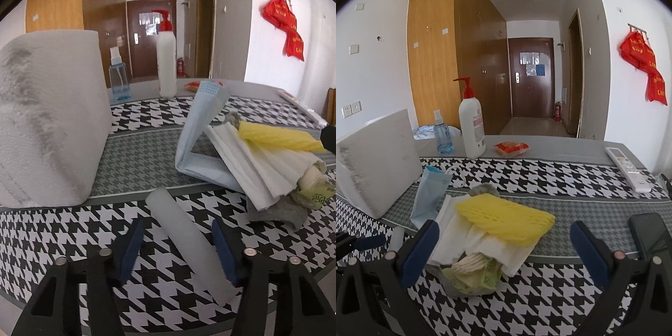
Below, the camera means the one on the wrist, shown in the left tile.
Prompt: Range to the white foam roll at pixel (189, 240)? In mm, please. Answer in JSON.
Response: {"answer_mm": 110}

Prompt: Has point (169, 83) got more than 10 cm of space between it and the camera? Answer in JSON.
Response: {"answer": true}

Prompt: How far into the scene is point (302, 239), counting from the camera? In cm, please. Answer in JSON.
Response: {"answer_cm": 10.0}

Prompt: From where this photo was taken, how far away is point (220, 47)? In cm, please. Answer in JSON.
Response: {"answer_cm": 133.5}

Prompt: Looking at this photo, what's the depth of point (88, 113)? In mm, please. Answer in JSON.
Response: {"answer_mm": 154}

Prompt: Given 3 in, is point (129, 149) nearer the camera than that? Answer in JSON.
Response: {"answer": false}

